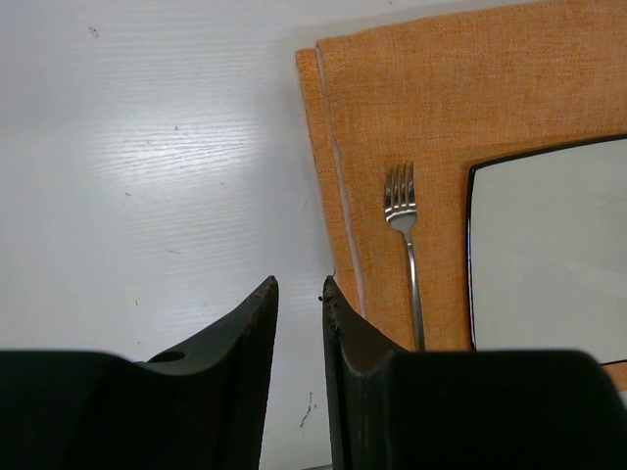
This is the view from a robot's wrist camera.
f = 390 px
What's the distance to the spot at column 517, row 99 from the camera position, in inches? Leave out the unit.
11.7
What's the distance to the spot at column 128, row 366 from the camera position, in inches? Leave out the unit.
1.6
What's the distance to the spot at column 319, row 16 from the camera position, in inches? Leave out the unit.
11.0
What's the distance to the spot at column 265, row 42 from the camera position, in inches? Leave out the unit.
11.0
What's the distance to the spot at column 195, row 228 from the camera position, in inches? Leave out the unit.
12.3
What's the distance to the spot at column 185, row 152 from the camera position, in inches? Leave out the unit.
11.6
